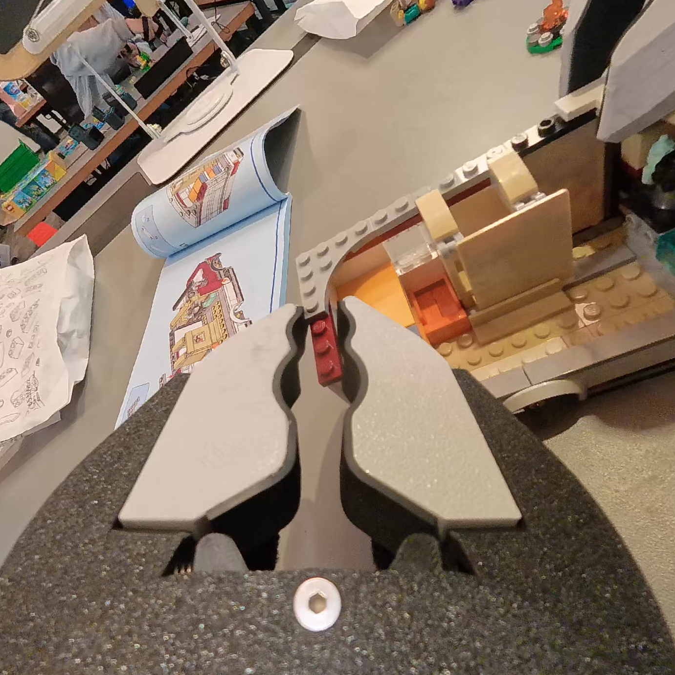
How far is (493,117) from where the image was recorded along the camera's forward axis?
0.786 feet

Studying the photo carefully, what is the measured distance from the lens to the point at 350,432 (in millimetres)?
79

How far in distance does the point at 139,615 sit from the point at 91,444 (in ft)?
0.858

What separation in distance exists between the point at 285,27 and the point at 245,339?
61.0cm

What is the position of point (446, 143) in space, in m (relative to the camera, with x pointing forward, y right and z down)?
(0.248, 0.067, -0.121)

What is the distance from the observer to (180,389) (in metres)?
0.088

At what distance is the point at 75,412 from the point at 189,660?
0.310 metres

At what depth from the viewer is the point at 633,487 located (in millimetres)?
124

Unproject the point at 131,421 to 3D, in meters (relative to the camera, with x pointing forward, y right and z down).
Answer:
(0.080, -0.043, 0.017)

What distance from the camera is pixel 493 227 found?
11.5cm

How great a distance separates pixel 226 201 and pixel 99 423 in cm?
18.3

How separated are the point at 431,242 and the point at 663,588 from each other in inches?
4.70

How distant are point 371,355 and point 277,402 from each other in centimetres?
2.8

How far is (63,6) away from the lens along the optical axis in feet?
1.306

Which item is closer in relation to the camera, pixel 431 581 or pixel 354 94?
pixel 431 581

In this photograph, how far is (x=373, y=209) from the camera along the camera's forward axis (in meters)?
0.249

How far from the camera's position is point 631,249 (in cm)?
13.8

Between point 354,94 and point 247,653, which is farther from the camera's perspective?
point 354,94

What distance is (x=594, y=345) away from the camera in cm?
12.3

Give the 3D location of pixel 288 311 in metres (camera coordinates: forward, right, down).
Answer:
(0.118, -0.015, -0.008)
